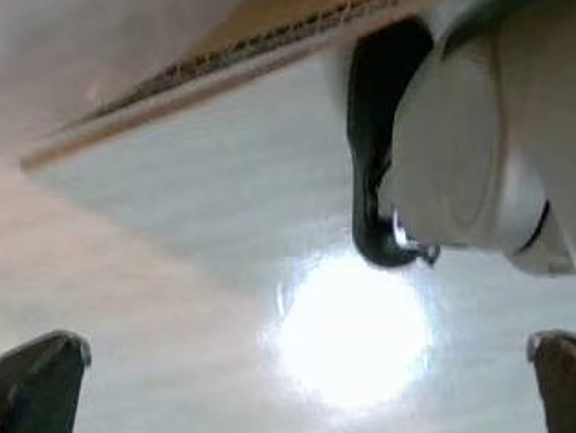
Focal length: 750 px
distance camera the spot at pixel (443,349)
(Unit: cm) Format: JSON -> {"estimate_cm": 60.8}
Which has the lower depth value, the spot at pixel (250,309) or the spot at pixel (76,378)? Format: JSON -> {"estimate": "spot at pixel (76,378)"}
how far away is the spot at pixel (121,331) from the camera in this shot
(Unit: cm) Format: JSON -> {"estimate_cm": 59.2}
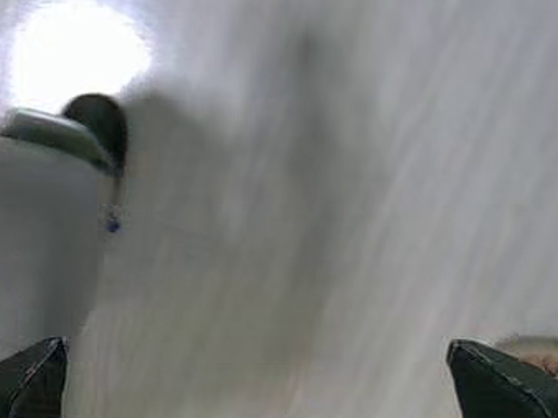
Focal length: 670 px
distance camera the spot at pixel (366,58)
(Unit: cm) Format: JSON -> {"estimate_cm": 59.4}
how far away is the spot at pixel (292,292) from the camera in this shot
(Unit: cm) Format: JSON -> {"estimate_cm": 63.3}
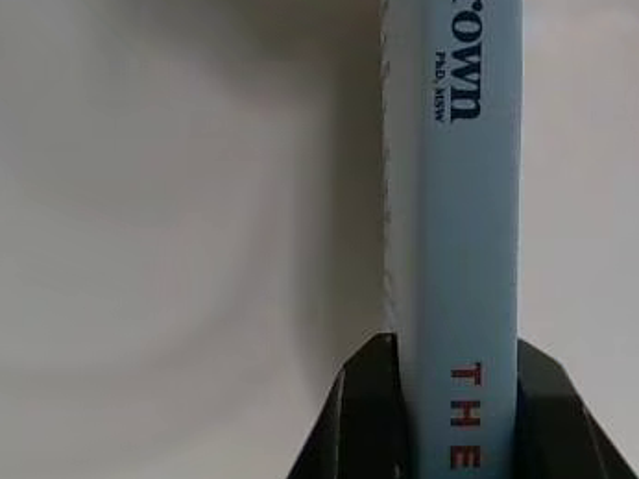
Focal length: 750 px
distance camera the spot at pixel (499,60)
(Unit: cm) Format: JSON -> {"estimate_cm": 7.4}
how far away is the pale blue book at pixel (468,102) from the camera in this shot
(Unit: cm) Format: JSON -> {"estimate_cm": 7.4}
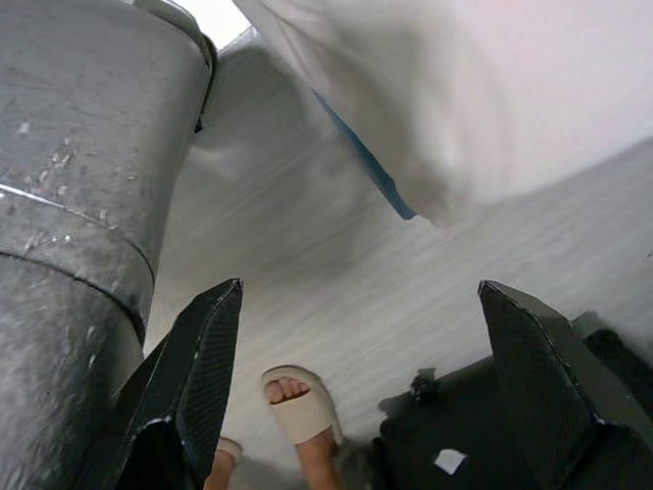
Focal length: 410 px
distance camera the spot at pixel (63,273)
(Unit: cm) Format: JSON -> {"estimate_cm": 8.4}
how far away is the beige slipper at pixel (301,409) from the camera in this shot
(Unit: cm) Format: JSON -> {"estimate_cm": 68.8}
